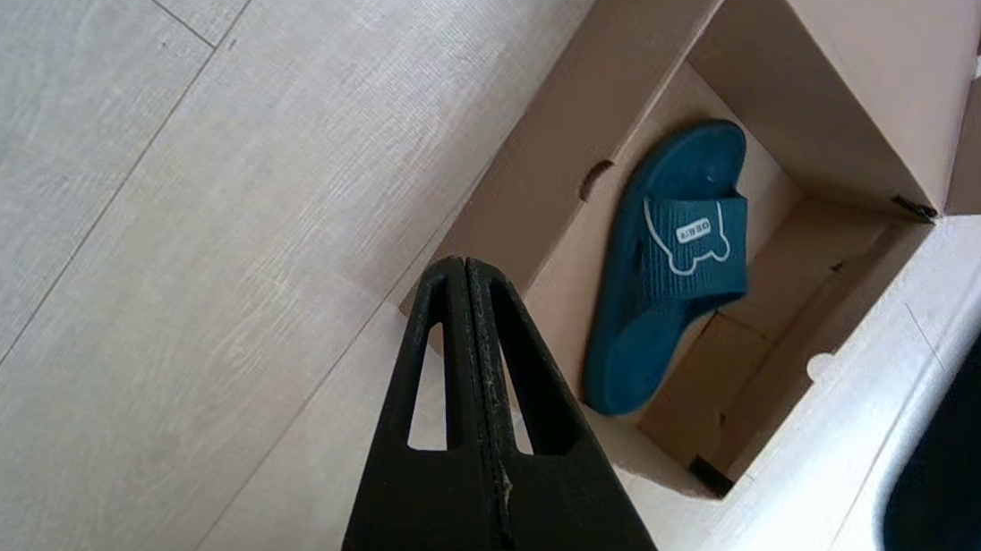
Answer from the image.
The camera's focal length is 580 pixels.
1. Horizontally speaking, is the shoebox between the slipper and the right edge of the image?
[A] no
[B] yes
B
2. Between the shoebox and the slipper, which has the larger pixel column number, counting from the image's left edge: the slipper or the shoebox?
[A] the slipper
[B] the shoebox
B
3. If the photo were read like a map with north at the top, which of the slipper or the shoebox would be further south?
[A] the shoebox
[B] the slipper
B
